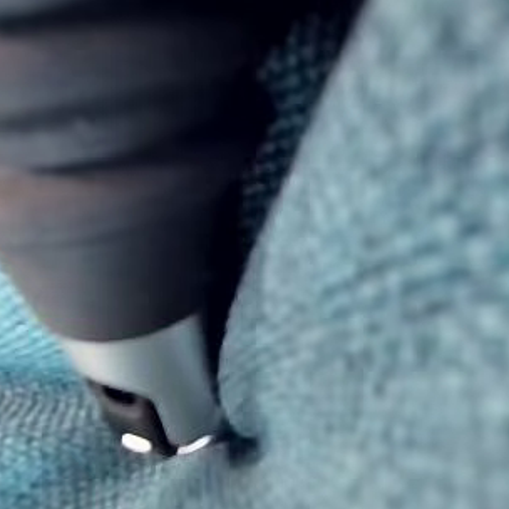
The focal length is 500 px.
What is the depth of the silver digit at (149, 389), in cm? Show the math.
True size: about 1.9 cm
Edge pixels: (100, 403), (210, 373)
Apparent size = sqrt((210 - 100)^2 + (403 - 373)^2) = 114 px
Depth = focal length * true size / apparent size = 500 * 1.9 / 114 = 8.3 cm
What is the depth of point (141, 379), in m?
0.079
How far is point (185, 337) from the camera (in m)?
0.078
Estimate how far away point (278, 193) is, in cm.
7.2
